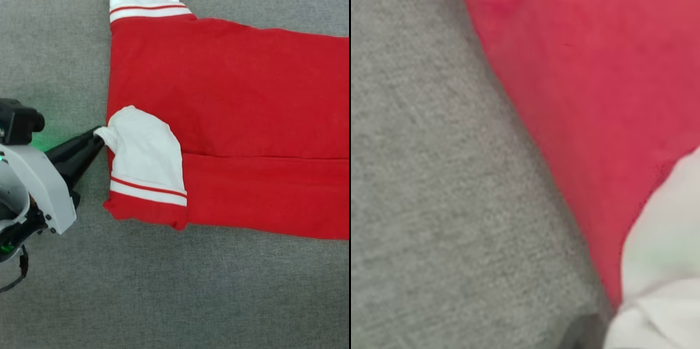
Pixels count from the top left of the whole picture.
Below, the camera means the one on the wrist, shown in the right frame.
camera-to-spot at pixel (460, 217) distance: 0.12 meters
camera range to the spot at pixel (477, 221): 0.12 meters
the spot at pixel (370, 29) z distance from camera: 0.15 meters
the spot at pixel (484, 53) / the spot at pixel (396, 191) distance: 0.05 meters
